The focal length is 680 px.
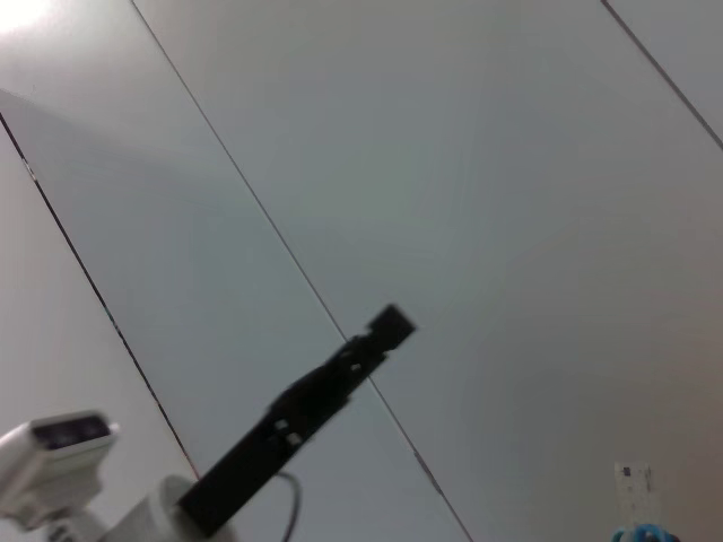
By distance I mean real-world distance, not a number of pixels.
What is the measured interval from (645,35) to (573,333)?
0.235 meters

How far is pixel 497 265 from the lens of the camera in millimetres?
599

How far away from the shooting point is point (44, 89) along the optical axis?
1.003 meters

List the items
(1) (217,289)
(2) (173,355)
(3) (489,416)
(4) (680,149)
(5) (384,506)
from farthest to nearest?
(2) (173,355)
(1) (217,289)
(5) (384,506)
(3) (489,416)
(4) (680,149)

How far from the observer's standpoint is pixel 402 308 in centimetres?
67.4

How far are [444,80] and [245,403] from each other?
49.1 centimetres

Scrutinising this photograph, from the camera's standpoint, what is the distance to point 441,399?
2.201 feet

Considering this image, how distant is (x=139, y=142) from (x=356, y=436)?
0.467 metres

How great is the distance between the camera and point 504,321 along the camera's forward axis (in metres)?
0.608

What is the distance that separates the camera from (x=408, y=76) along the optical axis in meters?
0.613

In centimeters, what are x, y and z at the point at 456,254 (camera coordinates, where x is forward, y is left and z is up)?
(62.2, -8.0, 1.6)

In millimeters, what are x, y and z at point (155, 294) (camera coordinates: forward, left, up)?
(949, 296, -30)

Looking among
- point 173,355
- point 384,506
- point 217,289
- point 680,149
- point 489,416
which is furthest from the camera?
point 173,355

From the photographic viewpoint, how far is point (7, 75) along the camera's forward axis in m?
1.064

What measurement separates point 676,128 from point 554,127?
89mm

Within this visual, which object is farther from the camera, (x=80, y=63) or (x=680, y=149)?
(x=80, y=63)

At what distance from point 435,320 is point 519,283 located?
0.098m

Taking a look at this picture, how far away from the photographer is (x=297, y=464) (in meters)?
0.836

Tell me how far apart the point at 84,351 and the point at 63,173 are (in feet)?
0.881

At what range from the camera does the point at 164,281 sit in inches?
36.52

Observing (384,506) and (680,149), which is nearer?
(680,149)

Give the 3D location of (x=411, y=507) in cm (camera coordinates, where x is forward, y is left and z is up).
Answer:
(72.9, -4.5, -24.9)

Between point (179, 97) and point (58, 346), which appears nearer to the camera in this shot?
point (179, 97)
